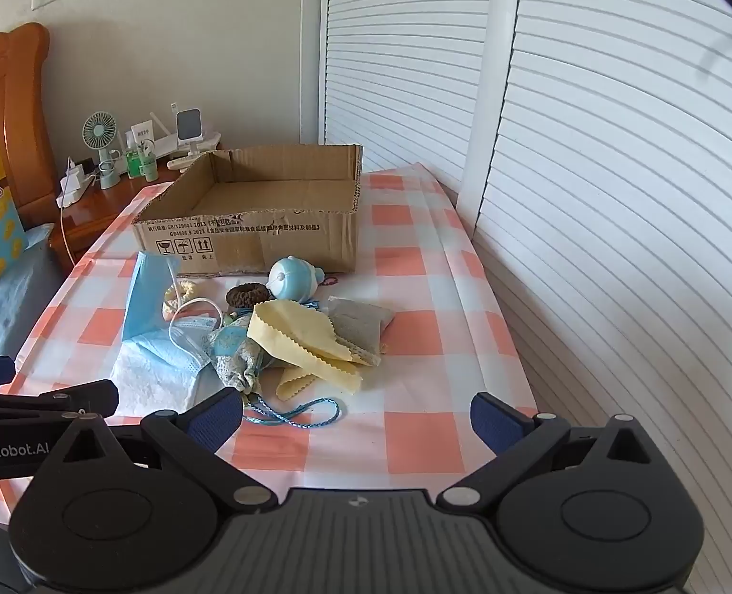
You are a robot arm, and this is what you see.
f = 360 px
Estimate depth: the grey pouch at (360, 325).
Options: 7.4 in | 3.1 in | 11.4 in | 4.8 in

11.4 in

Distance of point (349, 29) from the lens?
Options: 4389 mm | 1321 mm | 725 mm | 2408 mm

725 mm

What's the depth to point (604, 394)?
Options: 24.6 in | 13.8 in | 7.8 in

13.8 in

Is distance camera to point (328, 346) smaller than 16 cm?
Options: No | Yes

No

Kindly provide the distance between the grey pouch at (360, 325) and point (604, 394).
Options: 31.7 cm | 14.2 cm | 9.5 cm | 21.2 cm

31.7 cm

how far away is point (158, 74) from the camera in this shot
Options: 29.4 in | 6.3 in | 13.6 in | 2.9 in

29.4 in

